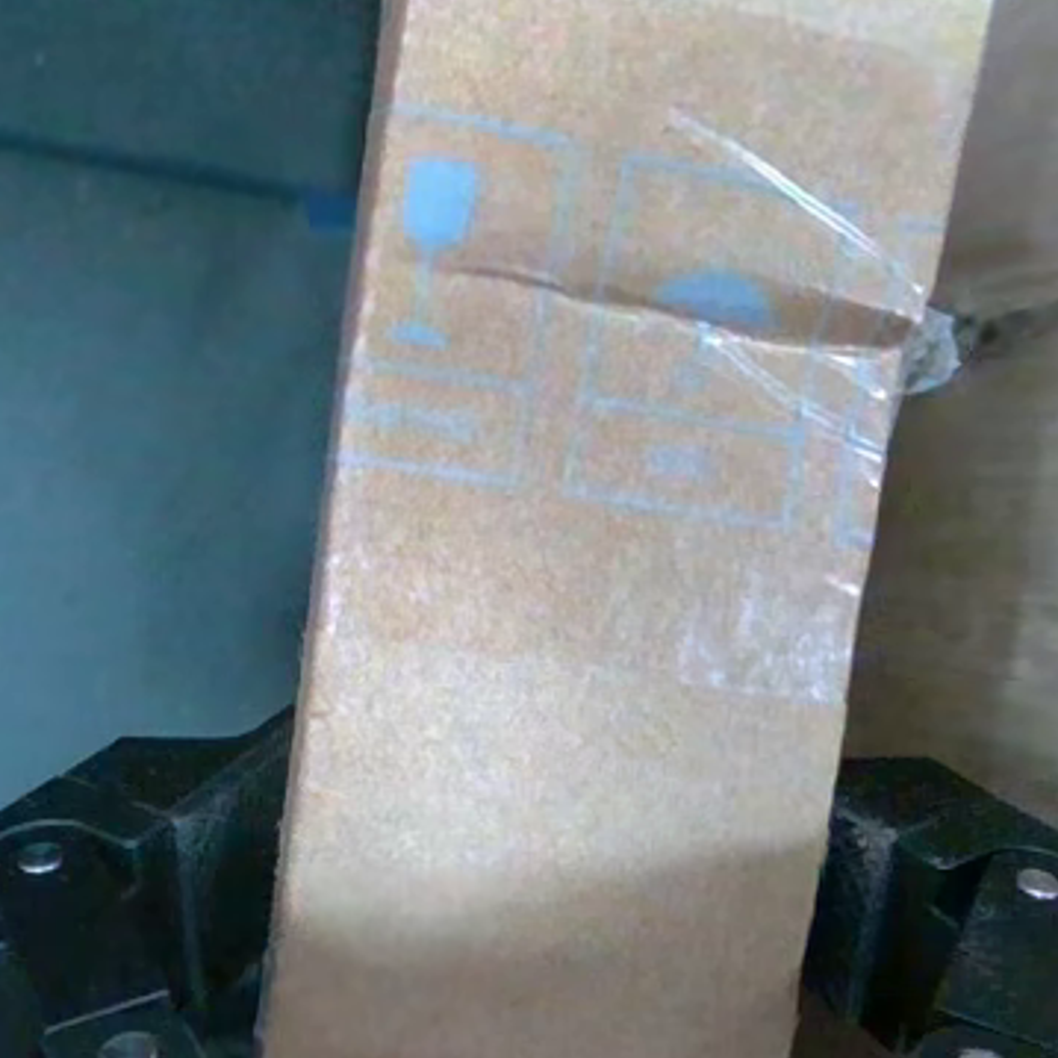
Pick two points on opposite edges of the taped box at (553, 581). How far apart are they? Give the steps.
Actual size ~ 5.0 cm
Edges: (322, 553), (857, 619)
Size in pixels = sqrt((857 - 322)**2 + (619 - 553)**2) = 539 px
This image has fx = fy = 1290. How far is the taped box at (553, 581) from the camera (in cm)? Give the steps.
Depth = focal length * actual size / size in pixels = 1290 * 5.0 / 539 = 12.0 cm
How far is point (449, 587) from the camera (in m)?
0.12
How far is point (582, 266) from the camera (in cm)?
11.5
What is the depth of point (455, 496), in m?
0.12
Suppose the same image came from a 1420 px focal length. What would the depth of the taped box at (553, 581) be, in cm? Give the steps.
Depth = focal length * actual size / size in pixels = 1420 * 5.0 / 539 = 13.2 cm
